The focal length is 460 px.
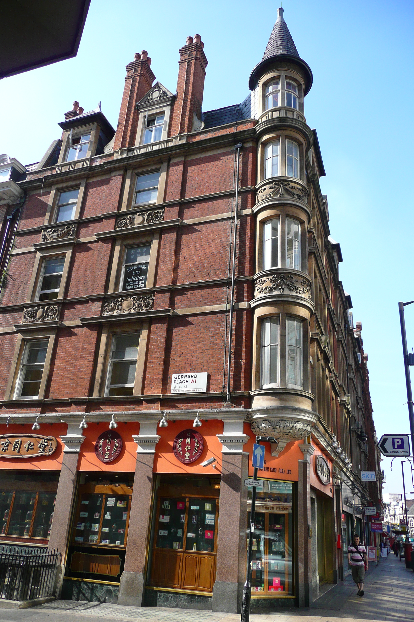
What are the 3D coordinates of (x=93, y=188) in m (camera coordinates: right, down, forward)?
(-5.40, -5.83, 21.81)

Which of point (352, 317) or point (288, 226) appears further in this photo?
point (352, 317)

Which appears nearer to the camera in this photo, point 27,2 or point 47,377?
point 27,2

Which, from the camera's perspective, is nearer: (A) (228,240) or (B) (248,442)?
(B) (248,442)

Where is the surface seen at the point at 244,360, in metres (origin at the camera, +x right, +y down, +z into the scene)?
(1.28, 1.69, 15.76)

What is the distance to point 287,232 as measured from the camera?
1714cm

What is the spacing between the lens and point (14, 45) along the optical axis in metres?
2.34

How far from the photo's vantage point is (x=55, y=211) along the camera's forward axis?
22.4m

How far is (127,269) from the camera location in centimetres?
1955

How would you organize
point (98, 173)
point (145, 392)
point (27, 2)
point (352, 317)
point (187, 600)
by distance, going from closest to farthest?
point (27, 2)
point (187, 600)
point (145, 392)
point (98, 173)
point (352, 317)

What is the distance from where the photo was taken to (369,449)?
2301 inches

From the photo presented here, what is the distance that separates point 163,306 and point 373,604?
494 inches

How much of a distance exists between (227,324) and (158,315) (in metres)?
2.86

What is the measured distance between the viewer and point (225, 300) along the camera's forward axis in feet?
55.3

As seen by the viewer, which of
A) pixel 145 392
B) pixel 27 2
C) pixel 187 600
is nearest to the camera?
pixel 27 2

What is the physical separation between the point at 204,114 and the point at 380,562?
4215cm

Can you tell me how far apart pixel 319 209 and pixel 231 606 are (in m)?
18.6

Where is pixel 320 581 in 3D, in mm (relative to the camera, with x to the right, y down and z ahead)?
(4811, 11476, 19469)

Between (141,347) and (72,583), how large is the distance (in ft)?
26.8

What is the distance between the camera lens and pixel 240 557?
13.2 meters

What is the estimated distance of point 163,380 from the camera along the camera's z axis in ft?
54.6

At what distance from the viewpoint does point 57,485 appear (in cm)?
1705

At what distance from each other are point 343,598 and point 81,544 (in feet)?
30.9
